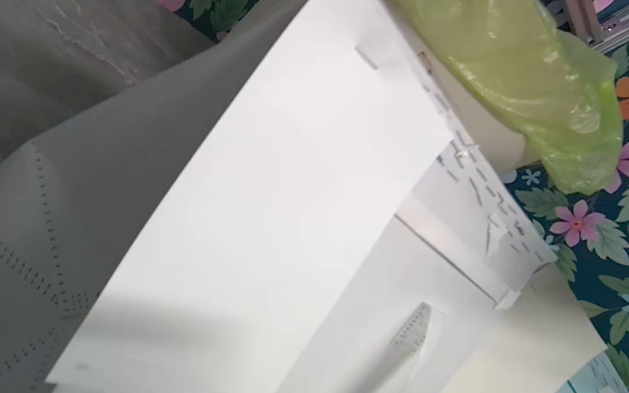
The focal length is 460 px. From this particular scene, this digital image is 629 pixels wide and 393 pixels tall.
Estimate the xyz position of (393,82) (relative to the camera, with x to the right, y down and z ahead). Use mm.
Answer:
(22, -32, 147)

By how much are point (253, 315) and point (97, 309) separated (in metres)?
0.053

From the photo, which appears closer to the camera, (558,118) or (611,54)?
(558,118)

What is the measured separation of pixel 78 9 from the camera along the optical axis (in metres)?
0.418

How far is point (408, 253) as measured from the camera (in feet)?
0.705

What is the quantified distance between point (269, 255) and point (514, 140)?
269 millimetres

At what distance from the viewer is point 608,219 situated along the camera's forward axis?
85.8cm

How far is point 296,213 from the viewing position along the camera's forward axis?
14.5 cm

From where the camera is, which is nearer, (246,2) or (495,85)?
(495,85)

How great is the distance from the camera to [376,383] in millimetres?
239

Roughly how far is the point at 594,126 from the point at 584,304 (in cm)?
58.9

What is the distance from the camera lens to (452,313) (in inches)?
10.35

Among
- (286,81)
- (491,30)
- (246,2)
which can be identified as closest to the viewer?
(286,81)

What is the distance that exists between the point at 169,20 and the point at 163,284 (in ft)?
1.698

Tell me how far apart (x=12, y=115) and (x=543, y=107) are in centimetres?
36.3

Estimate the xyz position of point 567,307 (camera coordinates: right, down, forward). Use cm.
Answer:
(17.1, 7.4, 37.5)

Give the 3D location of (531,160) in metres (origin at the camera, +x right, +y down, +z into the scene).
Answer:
(0.155, -0.026, 0.392)

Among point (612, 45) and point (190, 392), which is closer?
point (190, 392)

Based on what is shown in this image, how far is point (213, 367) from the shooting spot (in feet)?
0.493

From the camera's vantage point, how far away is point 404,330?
24.0 cm

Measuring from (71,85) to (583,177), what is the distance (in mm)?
414

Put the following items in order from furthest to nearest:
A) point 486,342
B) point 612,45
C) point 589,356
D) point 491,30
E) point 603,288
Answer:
point 612,45
point 603,288
point 589,356
point 486,342
point 491,30

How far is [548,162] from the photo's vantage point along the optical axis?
37.6cm
